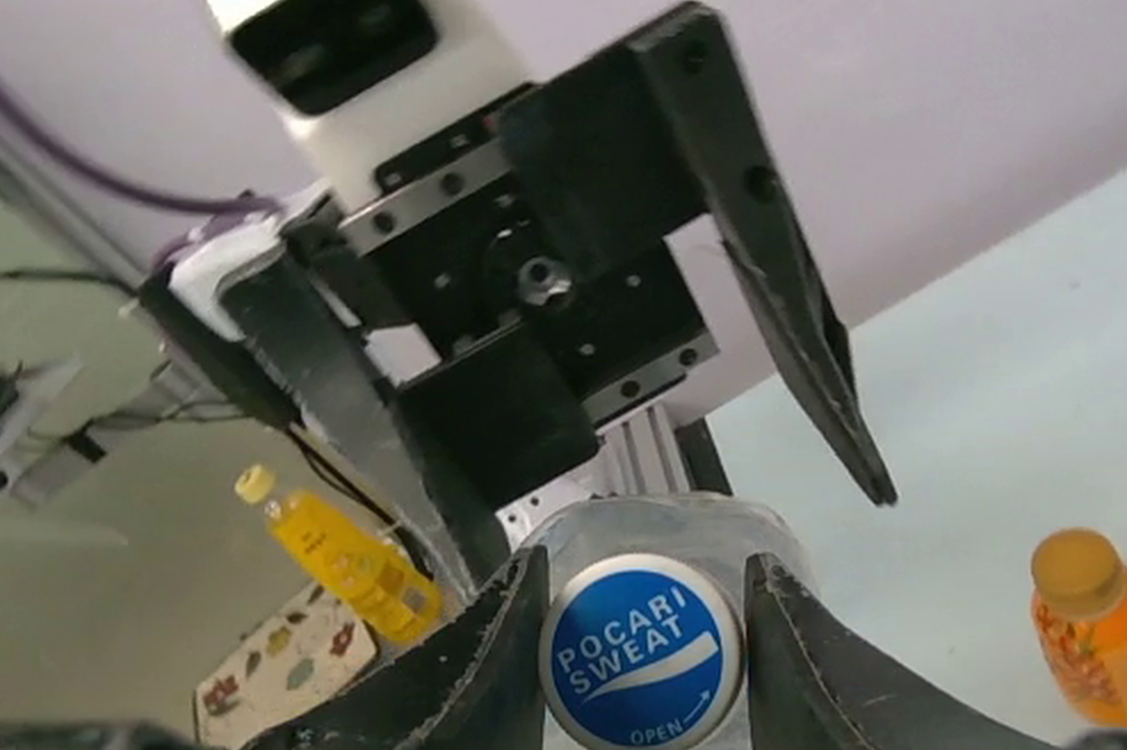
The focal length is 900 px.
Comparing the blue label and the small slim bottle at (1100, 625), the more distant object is the small slim bottle.
